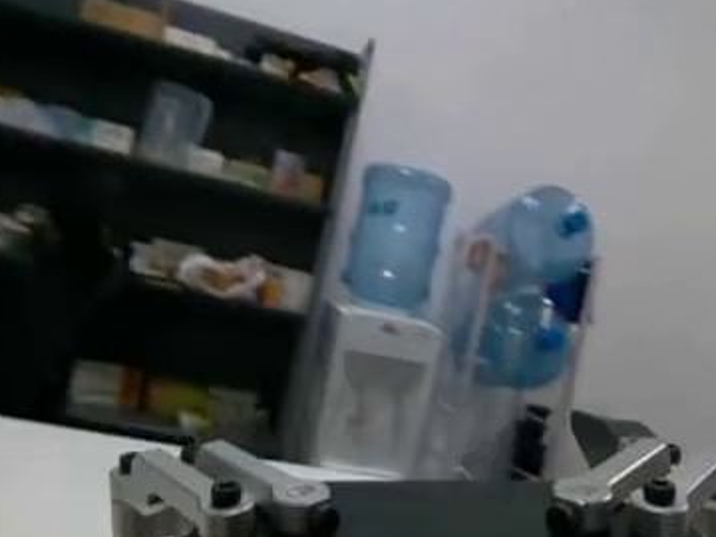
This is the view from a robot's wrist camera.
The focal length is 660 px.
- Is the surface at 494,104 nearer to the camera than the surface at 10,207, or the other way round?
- the surface at 10,207
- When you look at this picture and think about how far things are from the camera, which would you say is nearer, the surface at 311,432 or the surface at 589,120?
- the surface at 311,432
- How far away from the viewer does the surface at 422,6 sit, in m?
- about 2.12 metres
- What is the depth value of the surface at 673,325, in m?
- about 2.39 metres
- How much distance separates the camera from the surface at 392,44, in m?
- about 2.11 metres
